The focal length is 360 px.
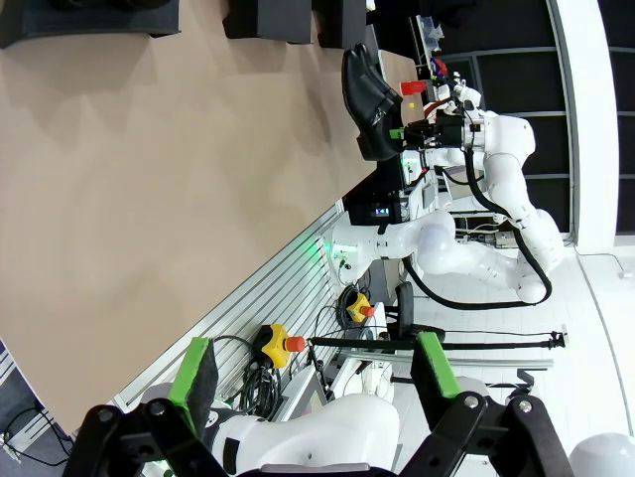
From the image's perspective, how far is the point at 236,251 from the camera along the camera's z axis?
56.9 centimetres

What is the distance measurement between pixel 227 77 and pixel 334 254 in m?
0.70

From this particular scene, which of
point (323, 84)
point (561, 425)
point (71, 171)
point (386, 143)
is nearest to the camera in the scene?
point (71, 171)

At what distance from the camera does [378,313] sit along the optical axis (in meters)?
1.42

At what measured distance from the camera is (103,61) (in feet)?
1.11

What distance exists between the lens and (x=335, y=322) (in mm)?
1199

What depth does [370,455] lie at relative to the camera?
421 mm

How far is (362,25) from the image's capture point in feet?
3.12

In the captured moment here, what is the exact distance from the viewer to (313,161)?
81.7 centimetres

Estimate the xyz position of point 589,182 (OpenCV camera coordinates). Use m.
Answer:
(3.451, -0.778, 3.577)

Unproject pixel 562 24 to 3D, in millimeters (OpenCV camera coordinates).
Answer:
(2855, -2553, 2909)

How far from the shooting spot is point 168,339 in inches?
17.13

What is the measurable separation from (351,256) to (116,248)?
85.4 cm

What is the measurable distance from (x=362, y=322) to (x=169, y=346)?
0.93m

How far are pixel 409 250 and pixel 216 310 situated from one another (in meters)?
0.63

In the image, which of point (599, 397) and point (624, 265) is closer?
point (599, 397)

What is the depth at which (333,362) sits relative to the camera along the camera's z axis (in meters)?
1.11

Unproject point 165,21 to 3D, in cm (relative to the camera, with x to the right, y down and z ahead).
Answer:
(-18.2, -26.8, 34.8)

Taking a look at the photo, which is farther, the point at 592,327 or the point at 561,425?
the point at 592,327

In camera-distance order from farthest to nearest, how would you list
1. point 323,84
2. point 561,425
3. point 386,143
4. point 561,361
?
point 561,361 → point 561,425 → point 323,84 → point 386,143

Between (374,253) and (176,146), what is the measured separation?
31.55 inches

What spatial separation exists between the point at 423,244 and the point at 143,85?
2.828 ft

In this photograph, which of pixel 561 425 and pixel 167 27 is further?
pixel 561 425
